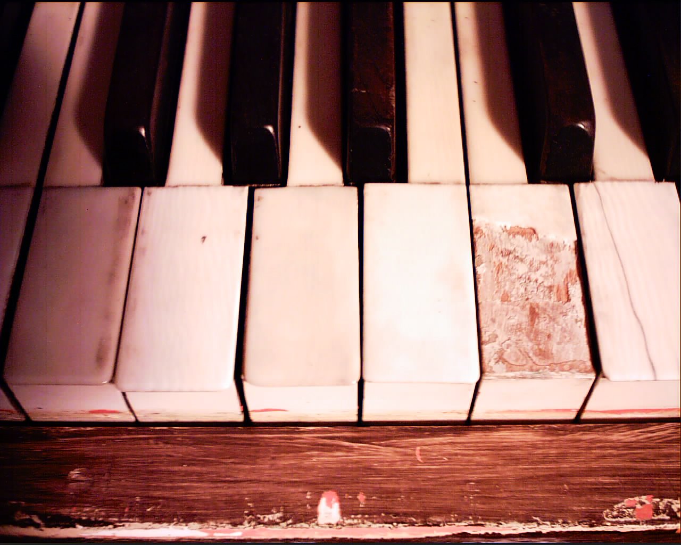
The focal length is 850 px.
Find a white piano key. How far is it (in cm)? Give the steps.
Pixel: (417, 304)
Edge pixels: (415, 186), (421, 419)
Apparent size = sqrt((421 - 415)**2 + (419 - 186)**2) = 233 px
Actual size ~ 4.8 cm
Depth = focal length * actual size / apparent size = 850 * 4.8 / 233 = 17.5 cm
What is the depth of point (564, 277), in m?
0.175
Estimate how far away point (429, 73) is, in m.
0.199
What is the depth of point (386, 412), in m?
0.181
